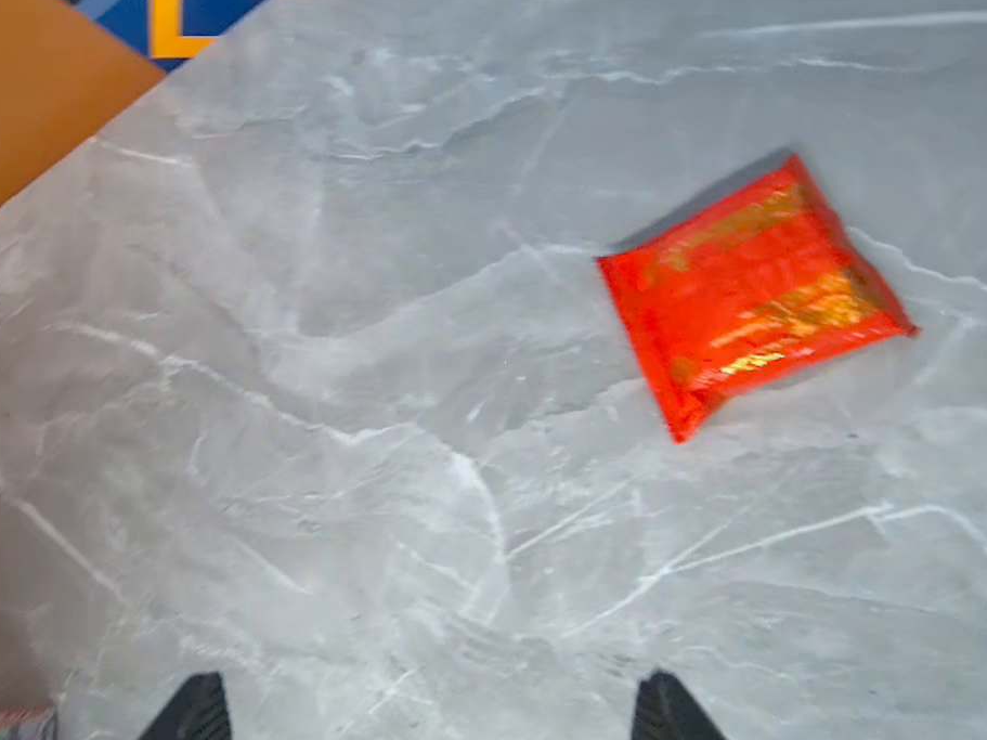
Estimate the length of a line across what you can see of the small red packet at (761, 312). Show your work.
Actual size: about 7.2 cm
Edge pixels: (711, 206), (789, 372)
Apparent size = sqrt((789 - 711)^2 + (372 - 206)^2) = 183 px
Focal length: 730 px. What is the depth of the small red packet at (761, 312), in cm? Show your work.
Depth = focal length * actual size / apparent size = 730 * 7.2 / 183 = 28.7 cm
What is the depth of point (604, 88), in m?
0.372
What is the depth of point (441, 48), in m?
0.427
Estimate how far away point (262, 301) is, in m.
0.446
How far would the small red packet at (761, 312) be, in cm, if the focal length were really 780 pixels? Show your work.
Depth = focal length * actual size / apparent size = 780 * 7.2 / 183 = 30.7 cm
